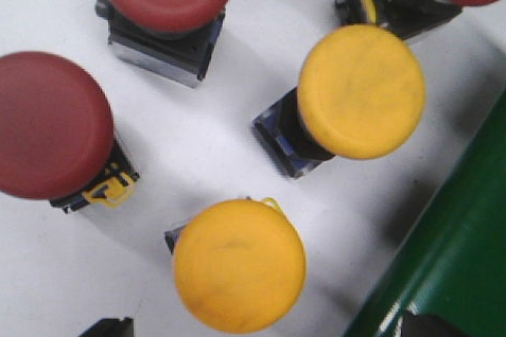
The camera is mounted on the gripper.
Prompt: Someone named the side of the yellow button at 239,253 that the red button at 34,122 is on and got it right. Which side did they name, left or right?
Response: Left.

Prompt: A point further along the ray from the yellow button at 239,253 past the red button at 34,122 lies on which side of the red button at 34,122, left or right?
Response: Left.

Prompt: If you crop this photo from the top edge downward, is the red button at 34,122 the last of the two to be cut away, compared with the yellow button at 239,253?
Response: No.

